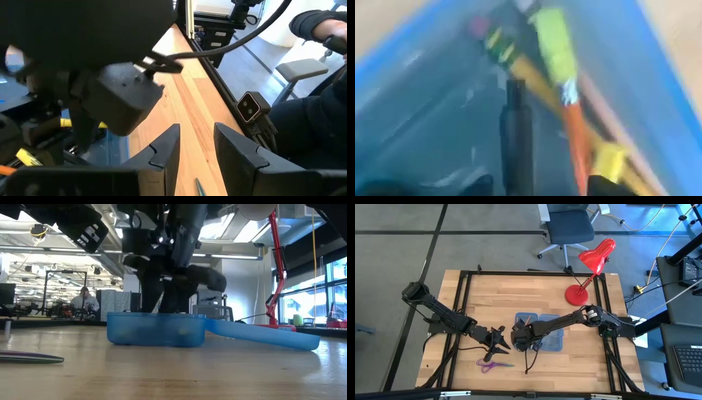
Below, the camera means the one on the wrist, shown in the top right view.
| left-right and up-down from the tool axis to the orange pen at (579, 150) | right: 2 centimetres and up: 1 centimetre |
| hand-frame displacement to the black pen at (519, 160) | left: 0 centimetres, up: 1 centimetre and forward: 1 centimetre |
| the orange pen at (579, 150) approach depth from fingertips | 2 centimetres |
